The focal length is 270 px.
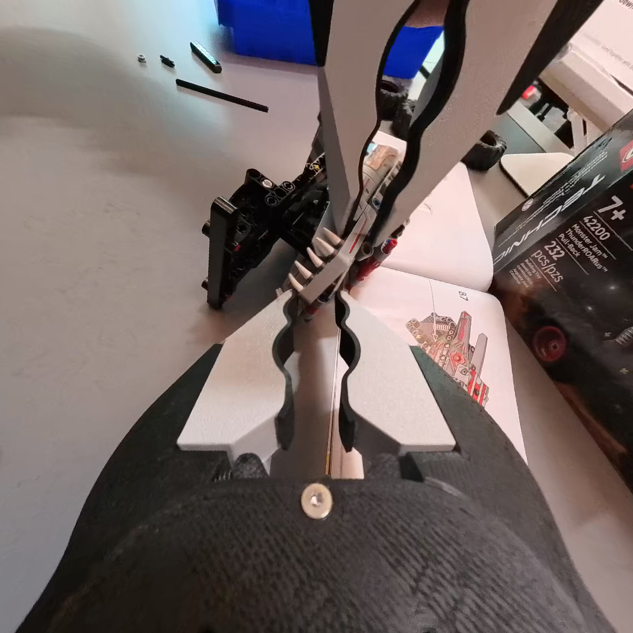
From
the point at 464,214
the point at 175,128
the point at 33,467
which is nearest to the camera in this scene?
the point at 33,467

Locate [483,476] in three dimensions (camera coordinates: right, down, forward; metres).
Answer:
(0.036, 0.034, 0.057)

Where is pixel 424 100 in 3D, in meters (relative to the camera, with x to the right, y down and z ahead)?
(0.050, -0.101, 0.124)

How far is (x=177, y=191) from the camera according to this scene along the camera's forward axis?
0.210 metres

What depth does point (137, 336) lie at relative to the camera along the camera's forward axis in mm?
154

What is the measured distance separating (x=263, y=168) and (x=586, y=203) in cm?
23.7

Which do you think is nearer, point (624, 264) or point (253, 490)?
point (253, 490)

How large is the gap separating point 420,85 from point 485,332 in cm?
41.5

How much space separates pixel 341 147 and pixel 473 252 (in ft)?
0.626

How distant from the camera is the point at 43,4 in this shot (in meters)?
0.290

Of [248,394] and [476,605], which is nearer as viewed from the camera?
[476,605]

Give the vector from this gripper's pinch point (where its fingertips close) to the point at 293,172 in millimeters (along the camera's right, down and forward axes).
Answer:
(-22, -121, 97)

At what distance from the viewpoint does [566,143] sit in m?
0.531

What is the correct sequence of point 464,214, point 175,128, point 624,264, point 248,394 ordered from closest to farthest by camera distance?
point 248,394 → point 624,264 → point 175,128 → point 464,214

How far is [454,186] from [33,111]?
390 millimetres

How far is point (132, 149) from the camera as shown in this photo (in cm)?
22.0

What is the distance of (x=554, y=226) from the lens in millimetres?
179

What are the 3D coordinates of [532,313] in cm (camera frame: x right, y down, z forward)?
(16.4, -0.2, 20.1)

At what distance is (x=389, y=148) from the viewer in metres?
0.164

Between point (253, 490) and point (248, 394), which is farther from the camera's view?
point (248, 394)

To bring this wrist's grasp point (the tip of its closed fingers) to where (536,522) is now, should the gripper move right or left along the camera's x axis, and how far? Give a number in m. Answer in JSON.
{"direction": "right", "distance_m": 0.042}

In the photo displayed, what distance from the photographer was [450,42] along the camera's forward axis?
9.0 cm

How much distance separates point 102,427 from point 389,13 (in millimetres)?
201

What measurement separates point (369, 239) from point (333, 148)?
46 millimetres

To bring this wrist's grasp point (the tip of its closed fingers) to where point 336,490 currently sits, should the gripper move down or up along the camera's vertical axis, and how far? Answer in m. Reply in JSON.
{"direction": "down", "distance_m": 0.048}

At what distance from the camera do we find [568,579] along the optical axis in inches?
1.73

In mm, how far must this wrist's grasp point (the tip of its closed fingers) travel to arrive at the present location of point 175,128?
223
